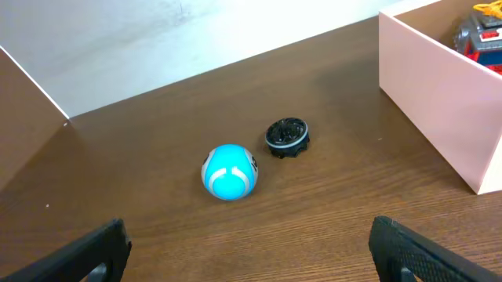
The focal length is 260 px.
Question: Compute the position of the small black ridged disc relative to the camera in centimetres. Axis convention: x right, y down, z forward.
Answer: 4.4, -0.7, 30.4

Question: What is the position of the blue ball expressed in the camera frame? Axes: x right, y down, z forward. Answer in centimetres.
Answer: -2.2, 3.0, 25.0

